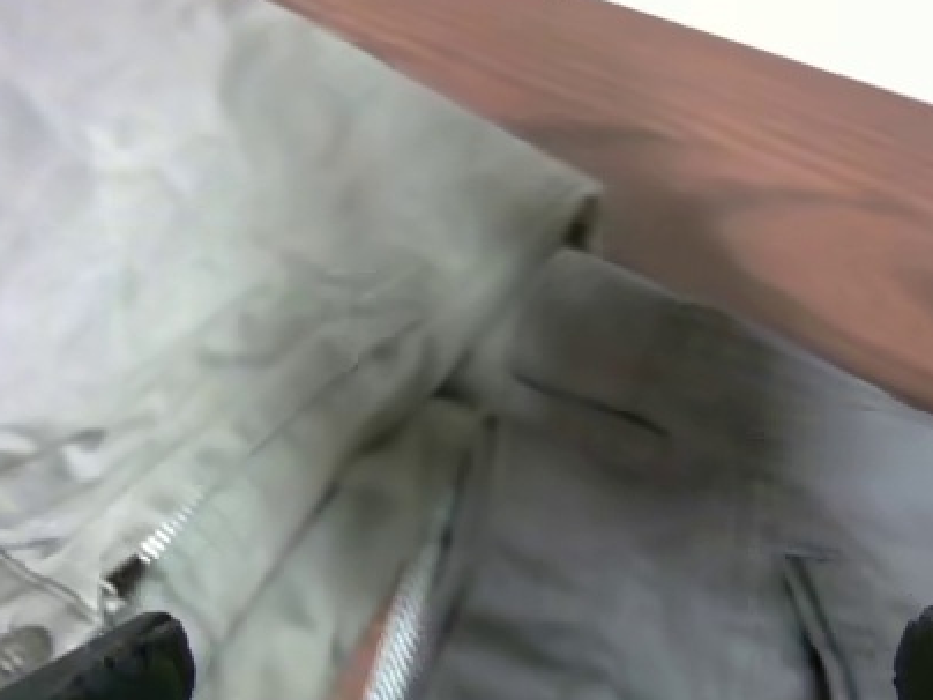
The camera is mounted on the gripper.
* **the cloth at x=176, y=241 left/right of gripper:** left
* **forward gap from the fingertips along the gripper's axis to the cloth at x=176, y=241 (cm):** 15.3
